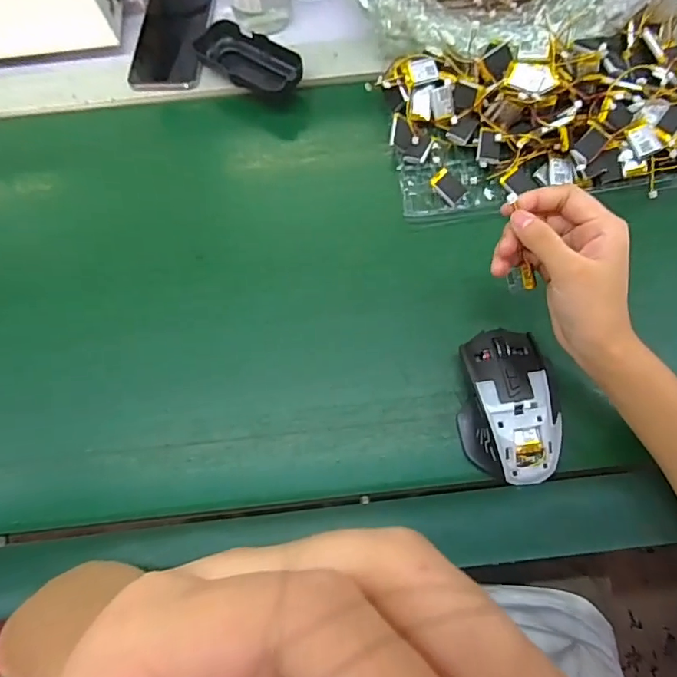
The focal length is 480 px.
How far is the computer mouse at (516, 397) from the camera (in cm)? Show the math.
Edge pixels: (511, 330), (512, 485)
Actual size ≈ 11.5 cm
Size in pixels = √((512 - 511)² + (485 - 330)²) = 155 px
Depth = focal length × actual size / size in pixels = 480 × 11.5 / 155 = 35.6 cm
